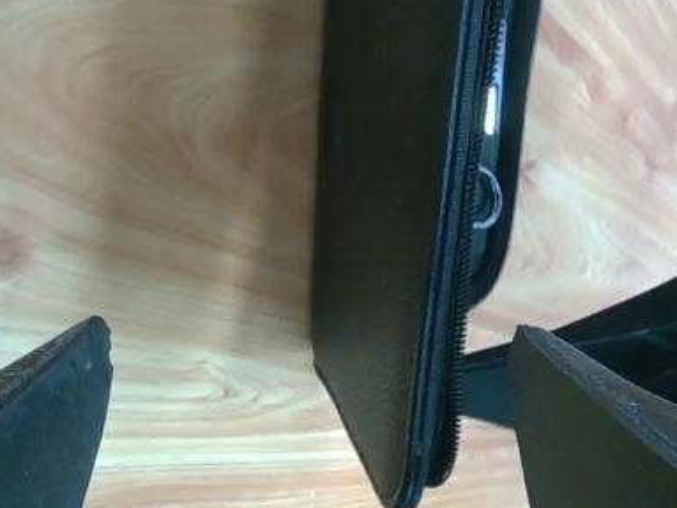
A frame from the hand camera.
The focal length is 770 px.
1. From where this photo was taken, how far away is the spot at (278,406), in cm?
That's 28.8 cm.
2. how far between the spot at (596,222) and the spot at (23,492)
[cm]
Looks like 40.9 cm.
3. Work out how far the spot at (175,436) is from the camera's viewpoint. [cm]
Approximately 25.3 cm.
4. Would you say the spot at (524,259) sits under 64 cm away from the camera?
yep
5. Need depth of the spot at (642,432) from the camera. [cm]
9.4 cm, roughly.
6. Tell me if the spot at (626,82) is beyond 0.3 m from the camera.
yep
